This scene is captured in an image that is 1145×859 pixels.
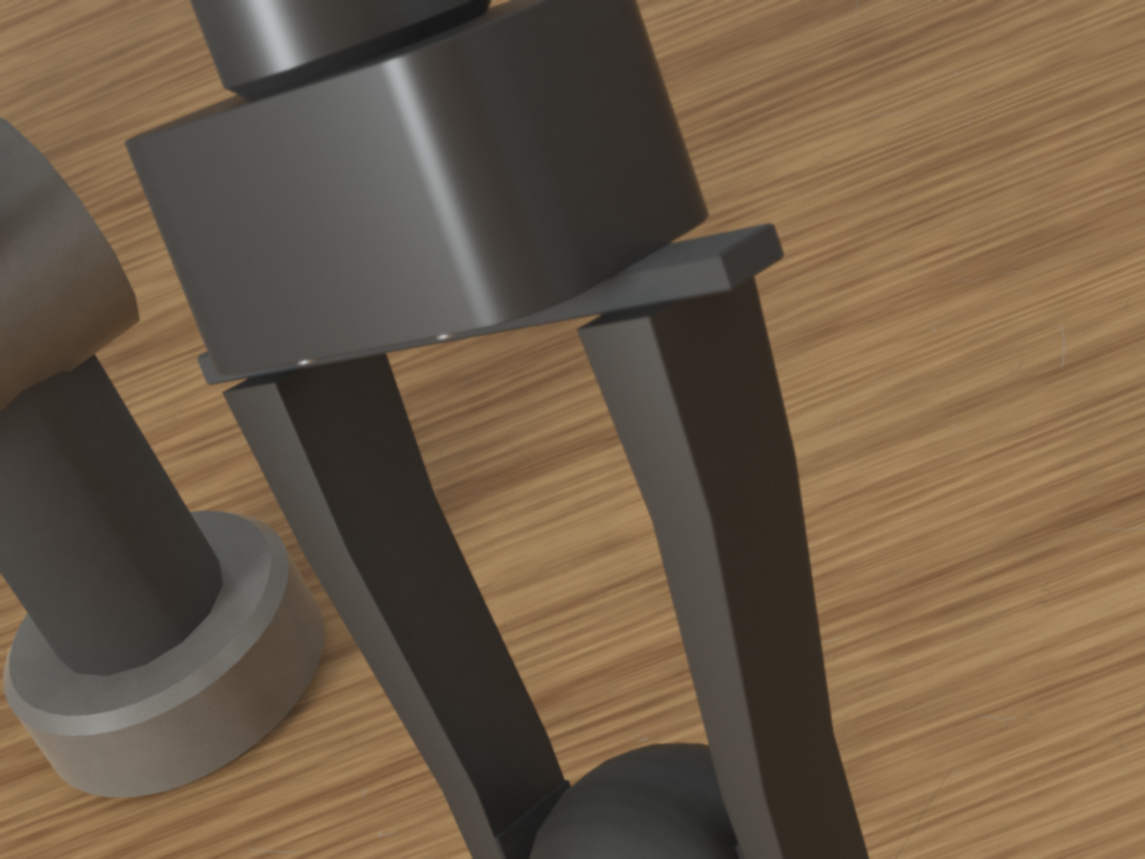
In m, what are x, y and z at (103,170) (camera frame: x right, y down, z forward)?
(-0.209, -0.116, 1.011)

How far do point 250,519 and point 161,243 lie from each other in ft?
0.89

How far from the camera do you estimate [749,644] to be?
0.36 m

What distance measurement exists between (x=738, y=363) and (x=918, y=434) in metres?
0.32

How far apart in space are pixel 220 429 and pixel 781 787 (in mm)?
468

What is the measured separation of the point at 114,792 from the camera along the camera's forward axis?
66.4 centimetres

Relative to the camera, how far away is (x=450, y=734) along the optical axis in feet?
1.36

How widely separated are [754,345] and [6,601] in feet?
1.56

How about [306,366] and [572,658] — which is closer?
[306,366]

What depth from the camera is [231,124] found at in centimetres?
36.0

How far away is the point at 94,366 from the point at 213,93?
42.7cm

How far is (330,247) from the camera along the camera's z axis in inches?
14.05

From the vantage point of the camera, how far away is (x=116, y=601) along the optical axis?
0.64 metres

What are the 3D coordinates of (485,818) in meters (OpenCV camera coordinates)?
(-0.016, 0.072, 0.417)

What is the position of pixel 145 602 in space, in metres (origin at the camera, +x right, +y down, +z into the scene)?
(-0.122, 0.050, 0.648)

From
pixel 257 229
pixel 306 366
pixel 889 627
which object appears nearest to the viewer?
pixel 257 229

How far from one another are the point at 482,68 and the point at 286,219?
4.7cm

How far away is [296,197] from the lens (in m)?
0.36

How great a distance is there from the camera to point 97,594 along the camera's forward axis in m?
0.64

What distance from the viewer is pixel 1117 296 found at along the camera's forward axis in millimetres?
688

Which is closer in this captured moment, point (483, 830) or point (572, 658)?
point (483, 830)

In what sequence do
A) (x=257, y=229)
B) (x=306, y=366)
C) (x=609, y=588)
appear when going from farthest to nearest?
1. (x=609, y=588)
2. (x=306, y=366)
3. (x=257, y=229)
